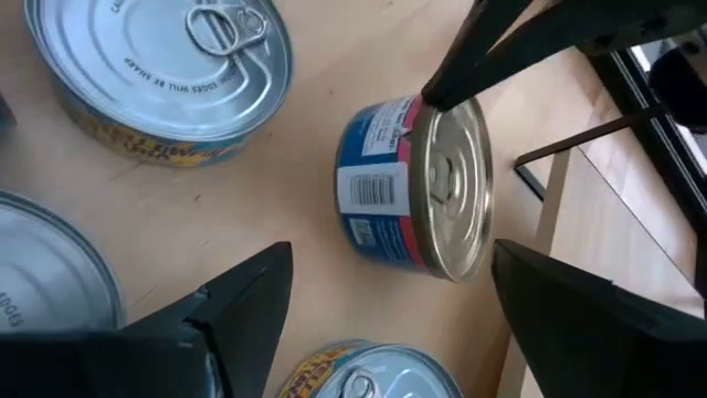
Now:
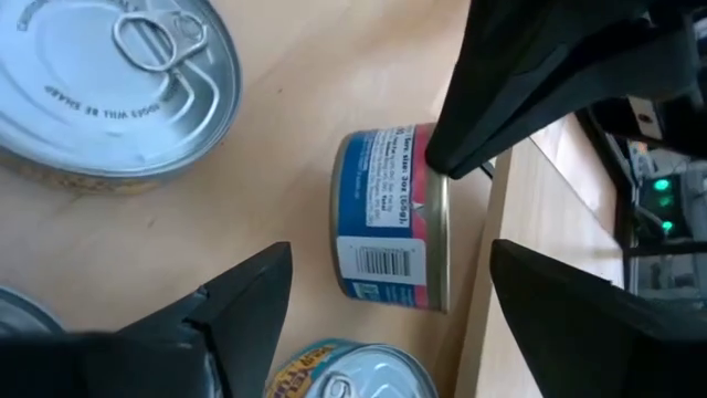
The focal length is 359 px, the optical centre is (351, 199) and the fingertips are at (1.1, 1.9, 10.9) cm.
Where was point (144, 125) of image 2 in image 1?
[201, 100]
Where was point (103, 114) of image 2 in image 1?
[168, 86]
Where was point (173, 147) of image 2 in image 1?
[226, 123]
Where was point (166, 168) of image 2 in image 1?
[215, 138]
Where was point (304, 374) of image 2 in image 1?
[327, 364]
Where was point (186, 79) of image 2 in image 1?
[243, 64]
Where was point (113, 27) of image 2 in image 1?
[186, 15]
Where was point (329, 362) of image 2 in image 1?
[352, 355]
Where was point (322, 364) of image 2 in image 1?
[345, 357]
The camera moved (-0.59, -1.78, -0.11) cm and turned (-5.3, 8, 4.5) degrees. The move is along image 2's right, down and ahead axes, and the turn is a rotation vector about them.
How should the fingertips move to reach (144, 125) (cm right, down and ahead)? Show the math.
Match in image 1: (201, 100)
Lens distortion: small
With the camera's turn undone = (201, 100) rotated by (5.3, -8, -4.5) degrees = (122, 70)
Shift in y = 70 - 125 = -55 px
Pixels from centre = 70 - 199 = -129 px
Depth = (focal length * move down - pixels from centre * move ahead) / shift = (359 * (-1.78) - (-129) * (-0.11)) / (-55) = (-639.02 - 14.19) / (-55) = -653.21 / (-55) = 11.9 cm
Right of the camera = (x - centre x) * depth / focal length = (144 - 351) * 11.9 / 359 = -6.9 cm
Down from the camera = (y - centre y) * depth / focal length = (125 - 199) * 11.9 / 359 = -2.5 cm
Offset = (right, down, depth) - fingertips = (-6.9, -2.5, 11.9) - (1.1, 1.9, 10.9) = (-8.0, -4.4, 1.0) cm
Is that point where the fingertips would close? no
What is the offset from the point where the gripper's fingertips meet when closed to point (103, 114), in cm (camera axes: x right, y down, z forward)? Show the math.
Match in image 1: (168, 86)
Lens distortion: small
With the camera's turn undone = (168, 86) rotated by (5.3, -8, -4.5) degrees = (80, 55)
Shift in y = 55 - 114 = -59 px
Pixels from centre = 55 - 199 = -144 px
Depth = (focal length * move down - pixels from centre * move ahead) / shift = (359 * (-1.78) - (-144) * (-0.11)) / (-59) = (-639.02 - 15.84) / (-59) = -654.86 / (-59) = 11.1 cm
Right of the camera ≈ -7.8 cm
Down from the camera ≈ -2.7 cm
Offset = (right, down, depth) - fingertips = (-7.8, -2.7, 11.1) - (1.1, 1.9, 10.9) = (-8.9, -4.6, 0.2) cm
Is that point where the fingertips would close? no
